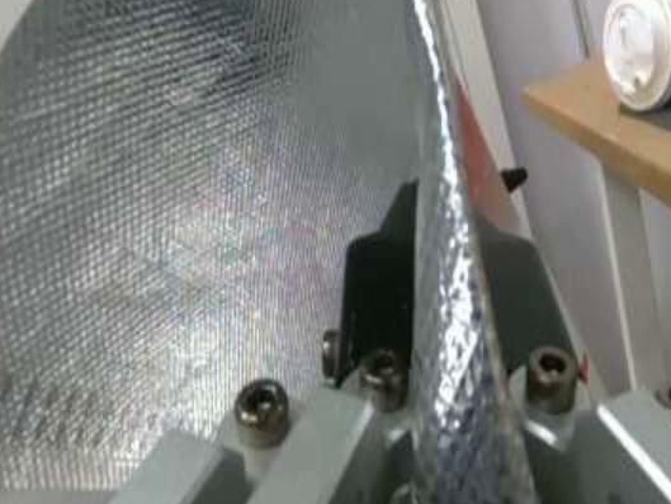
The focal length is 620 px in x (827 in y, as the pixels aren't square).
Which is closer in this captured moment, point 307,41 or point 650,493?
point 650,493

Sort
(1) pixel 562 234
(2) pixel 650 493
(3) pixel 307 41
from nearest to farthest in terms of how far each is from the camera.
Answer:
(2) pixel 650 493 < (3) pixel 307 41 < (1) pixel 562 234

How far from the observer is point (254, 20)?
0.566 ft

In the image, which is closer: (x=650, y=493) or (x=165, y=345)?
(x=650, y=493)

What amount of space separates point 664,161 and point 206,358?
33.7 cm

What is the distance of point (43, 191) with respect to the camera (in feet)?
0.575

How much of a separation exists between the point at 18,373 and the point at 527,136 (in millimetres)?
1226

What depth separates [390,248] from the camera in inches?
4.77

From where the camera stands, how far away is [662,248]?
1.274m

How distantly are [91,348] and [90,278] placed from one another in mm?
16

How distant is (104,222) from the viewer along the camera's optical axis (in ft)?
0.597

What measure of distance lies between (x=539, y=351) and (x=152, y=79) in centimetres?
12.4

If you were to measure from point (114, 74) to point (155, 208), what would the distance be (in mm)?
31

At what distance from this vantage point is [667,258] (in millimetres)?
1279

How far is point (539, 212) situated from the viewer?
52.63 inches

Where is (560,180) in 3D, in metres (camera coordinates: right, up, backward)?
(0.480, 0.112, -1.281)

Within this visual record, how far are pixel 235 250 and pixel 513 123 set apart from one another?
46.74 inches

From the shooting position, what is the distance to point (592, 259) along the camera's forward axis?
131.3cm

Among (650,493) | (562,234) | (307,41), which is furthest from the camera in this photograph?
(562,234)

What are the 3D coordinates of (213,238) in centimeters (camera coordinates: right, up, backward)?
(-3.6, 0.3, -19.0)

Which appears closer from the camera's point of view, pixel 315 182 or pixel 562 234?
pixel 315 182

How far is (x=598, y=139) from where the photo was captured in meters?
0.518

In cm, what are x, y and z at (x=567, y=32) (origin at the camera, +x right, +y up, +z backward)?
(47.2, 33.3, -120.1)
